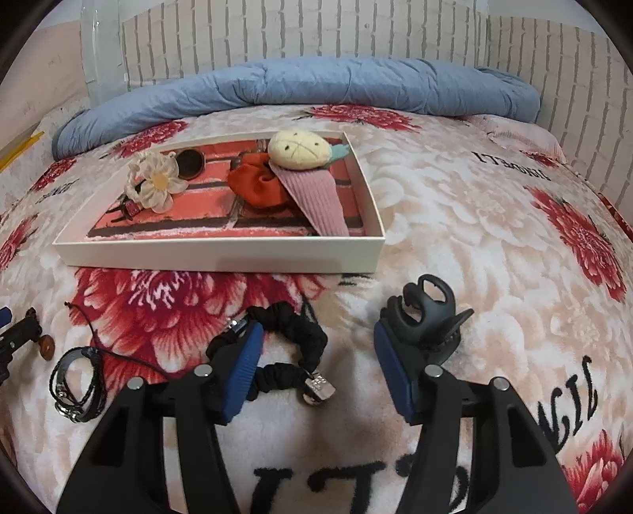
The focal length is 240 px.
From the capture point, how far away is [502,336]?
130 mm

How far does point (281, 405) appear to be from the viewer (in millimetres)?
113

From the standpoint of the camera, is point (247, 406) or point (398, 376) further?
point (247, 406)

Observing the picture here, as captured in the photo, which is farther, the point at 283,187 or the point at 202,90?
the point at 202,90

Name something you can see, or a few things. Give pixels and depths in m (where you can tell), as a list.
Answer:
- black scrunchie [301,340]: 0.133 m
- bracelet [77,386]
- rolled blue duvet [301,87]: 0.560 m
- silver charm [318,389]: 0.113 m

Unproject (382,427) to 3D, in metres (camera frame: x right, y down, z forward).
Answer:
(0.035, 0.089, 0.104)

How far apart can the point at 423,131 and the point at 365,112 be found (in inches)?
6.67

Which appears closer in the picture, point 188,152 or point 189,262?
point 189,262

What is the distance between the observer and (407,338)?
12.0 cm

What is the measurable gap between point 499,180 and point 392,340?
1.240ft

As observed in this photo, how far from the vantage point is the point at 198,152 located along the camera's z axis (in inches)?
10.37

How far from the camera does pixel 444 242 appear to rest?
0.196 m

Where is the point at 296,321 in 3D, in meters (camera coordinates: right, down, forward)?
(-0.012, 0.036, 0.140)

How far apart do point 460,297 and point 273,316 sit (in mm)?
133

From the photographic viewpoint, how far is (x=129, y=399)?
0.051 m

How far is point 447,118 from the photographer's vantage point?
2.023ft

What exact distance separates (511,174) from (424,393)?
48.3 cm

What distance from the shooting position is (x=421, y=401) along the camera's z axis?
6.3 centimetres
